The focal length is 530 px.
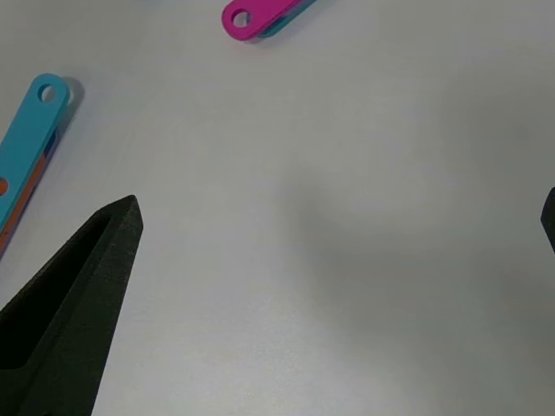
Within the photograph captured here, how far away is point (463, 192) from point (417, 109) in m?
0.043

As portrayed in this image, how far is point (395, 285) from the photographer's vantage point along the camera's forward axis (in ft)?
0.736

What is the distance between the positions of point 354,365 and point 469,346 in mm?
49

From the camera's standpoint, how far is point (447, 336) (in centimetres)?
21.7

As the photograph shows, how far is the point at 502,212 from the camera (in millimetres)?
222

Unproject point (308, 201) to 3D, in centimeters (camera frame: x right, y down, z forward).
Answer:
(1.5, -0.3, 23.8)

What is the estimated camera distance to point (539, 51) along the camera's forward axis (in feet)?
0.759

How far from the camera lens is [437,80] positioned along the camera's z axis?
238 millimetres

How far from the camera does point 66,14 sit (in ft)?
0.912

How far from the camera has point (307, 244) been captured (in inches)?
9.24

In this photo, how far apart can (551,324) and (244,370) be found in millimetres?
132

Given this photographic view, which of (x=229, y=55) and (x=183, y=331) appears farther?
(x=229, y=55)

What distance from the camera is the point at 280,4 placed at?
0.243m

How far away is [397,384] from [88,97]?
0.658 ft

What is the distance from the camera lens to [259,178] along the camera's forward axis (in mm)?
244

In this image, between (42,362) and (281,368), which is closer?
(42,362)

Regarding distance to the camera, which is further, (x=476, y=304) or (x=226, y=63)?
(x=226, y=63)

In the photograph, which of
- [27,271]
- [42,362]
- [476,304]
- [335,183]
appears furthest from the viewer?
[27,271]

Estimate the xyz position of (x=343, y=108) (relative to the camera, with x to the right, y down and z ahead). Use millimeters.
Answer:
(31, -46, 243)

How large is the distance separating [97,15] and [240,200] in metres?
0.124

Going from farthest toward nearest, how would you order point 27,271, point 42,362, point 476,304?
1. point 27,271
2. point 476,304
3. point 42,362

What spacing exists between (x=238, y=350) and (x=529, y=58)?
184mm

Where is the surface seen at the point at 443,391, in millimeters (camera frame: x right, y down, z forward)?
(70, 77, 213)
